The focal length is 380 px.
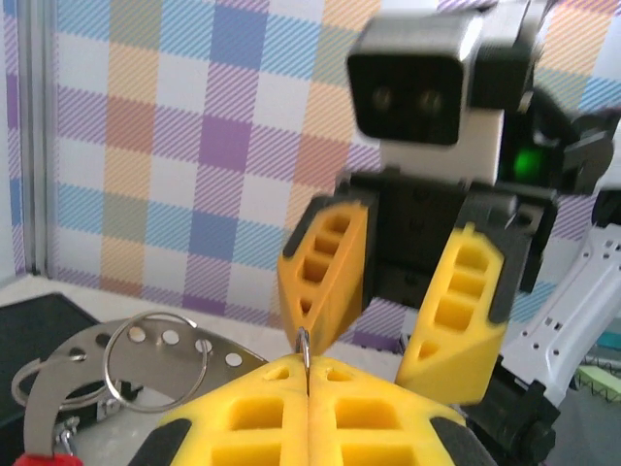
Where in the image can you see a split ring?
[155,361]

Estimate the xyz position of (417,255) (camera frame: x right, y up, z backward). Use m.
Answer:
(0.053, -0.010, -0.178)

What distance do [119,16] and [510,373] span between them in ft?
2.535

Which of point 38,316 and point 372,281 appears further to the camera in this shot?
point 38,316

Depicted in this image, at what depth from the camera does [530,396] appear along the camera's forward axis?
376 mm

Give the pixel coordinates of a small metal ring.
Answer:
(305, 346)

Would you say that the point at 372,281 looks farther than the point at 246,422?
Yes

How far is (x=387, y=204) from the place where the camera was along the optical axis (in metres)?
0.173

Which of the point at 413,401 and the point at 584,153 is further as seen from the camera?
the point at 584,153

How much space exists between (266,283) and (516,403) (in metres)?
0.475

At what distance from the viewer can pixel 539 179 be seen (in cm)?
23.4

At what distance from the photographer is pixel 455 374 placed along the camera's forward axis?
11.4 centimetres

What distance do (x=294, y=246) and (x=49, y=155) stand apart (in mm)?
740

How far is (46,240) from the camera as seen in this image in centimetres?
73.8

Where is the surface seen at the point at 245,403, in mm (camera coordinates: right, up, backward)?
(-11, -32, -71)

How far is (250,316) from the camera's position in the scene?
77.0cm

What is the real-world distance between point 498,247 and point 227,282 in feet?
2.190

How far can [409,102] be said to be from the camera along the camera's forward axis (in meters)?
0.135

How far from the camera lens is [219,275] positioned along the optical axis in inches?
29.62
